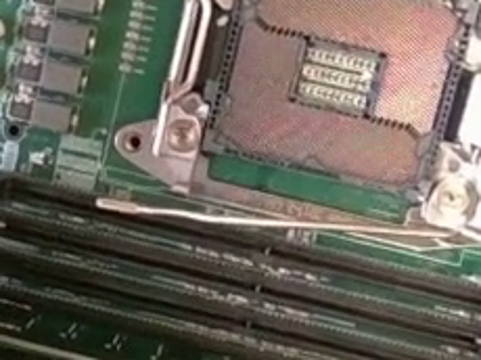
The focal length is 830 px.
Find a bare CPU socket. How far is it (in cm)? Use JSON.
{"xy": [331, 70], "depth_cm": 20.9}
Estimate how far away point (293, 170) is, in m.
0.213
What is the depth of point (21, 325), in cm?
20.3
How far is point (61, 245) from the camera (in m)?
0.218
